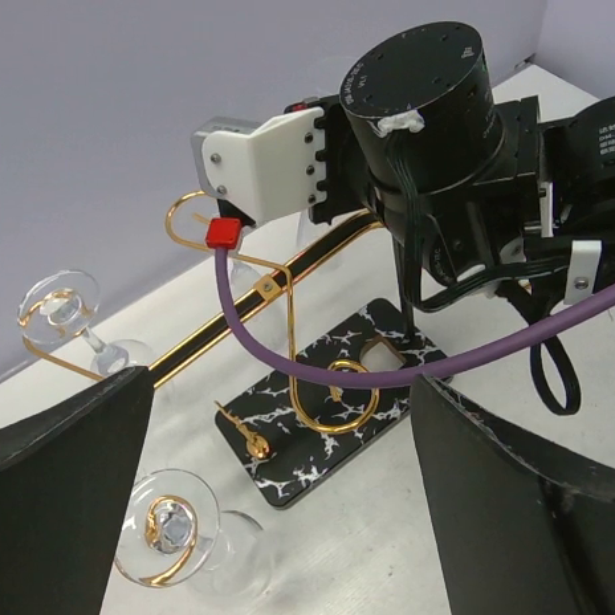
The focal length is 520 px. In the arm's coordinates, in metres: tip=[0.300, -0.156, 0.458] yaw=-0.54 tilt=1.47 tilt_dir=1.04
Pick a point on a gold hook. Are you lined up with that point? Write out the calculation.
Gold hook: pixel (305, 418)
Going straight down, the gripper lands at: (361, 585)
Error right in the picture ≈ -0.052 m
Error up in the picture ≈ 0.169 m
Picture right, in the arm's axes = (cos(yaw), sin(yaw)) = (cos(-0.54), sin(-0.54)) = (0.858, -0.514)
Picture up, in the arm's axes = (-sin(yaw), cos(yaw)) = (0.514, 0.858)
Move = error right × picture right + error up × picture up = -0.052 × (0.858, -0.514) + 0.169 × (0.514, 0.858) = (0.042, 0.172) m
Goal = tip + move = (0.300, -0.156) + (0.042, 0.172) = (0.342, 0.016) m
Length of the move = √(0.042² + 0.172²) = 0.177 m
Lined up (within 0.02 m)? 0.177 ≥ 0.02, so no
